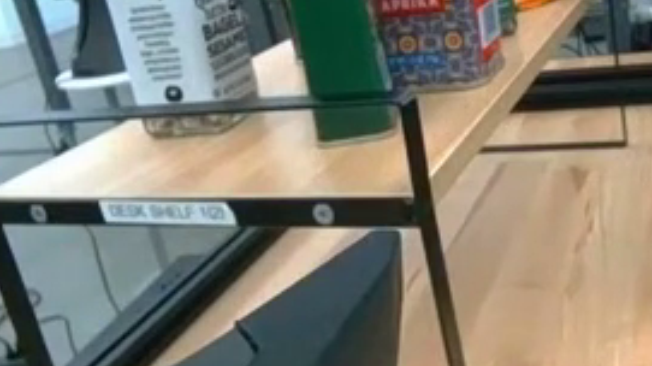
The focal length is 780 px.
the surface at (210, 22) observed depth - 34.7 cm
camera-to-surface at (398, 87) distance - 35.5 cm
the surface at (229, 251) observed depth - 57.7 cm
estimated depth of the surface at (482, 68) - 34.3 cm
